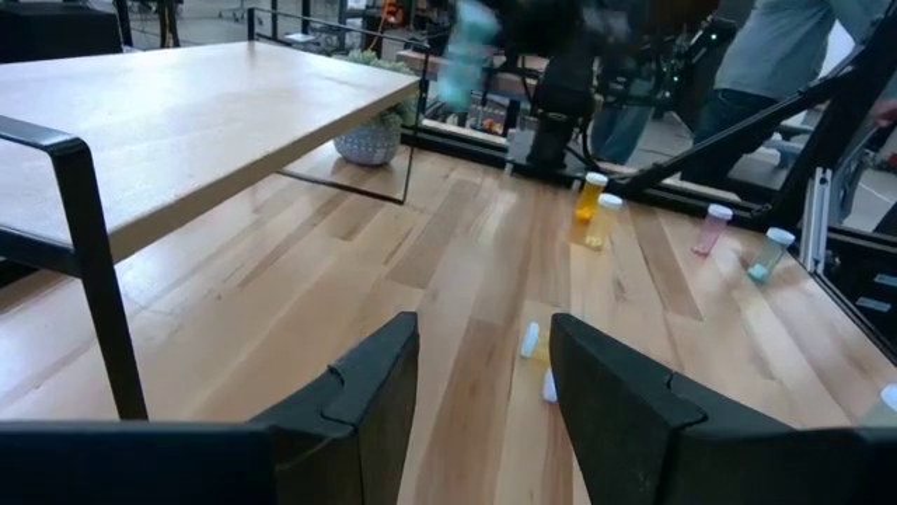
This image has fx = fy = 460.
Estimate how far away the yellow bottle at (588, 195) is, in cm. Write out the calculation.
Real size ≈ 6.2 cm
Endpoints: (579, 218), (598, 175)
Size in pixels = √((598 - 579)² + (218 - 175)²) = 47 px
Depth = focal length · real size / size in pixels = 460 · 6.2 / 47 = 60.7 cm
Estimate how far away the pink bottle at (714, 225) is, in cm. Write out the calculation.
Real size ≈ 6.4 cm
Endpoints: (703, 254), (722, 206)
Size in pixels = √((722 - 703)² + (254 - 206)²) = 52 px
Depth = focal length · real size / size in pixels = 460 · 6.4 / 52 = 56.6 cm
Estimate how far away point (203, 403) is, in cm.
27.0
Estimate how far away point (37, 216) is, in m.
0.15
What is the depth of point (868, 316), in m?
0.70
